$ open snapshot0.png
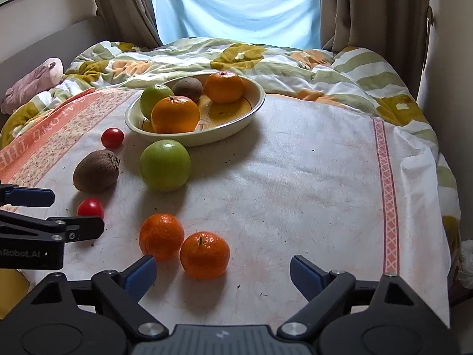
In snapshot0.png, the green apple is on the left.
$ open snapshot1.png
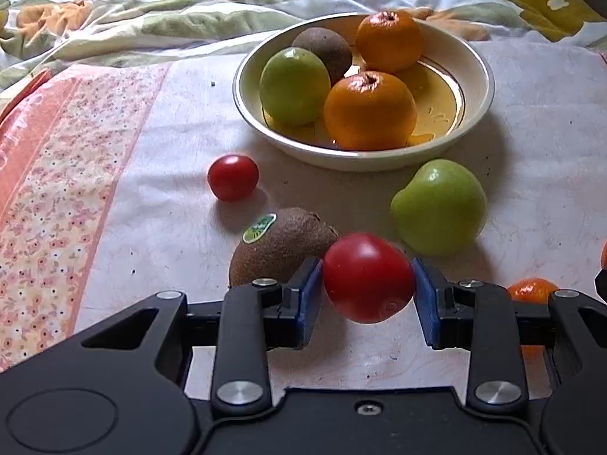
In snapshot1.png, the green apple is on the right.
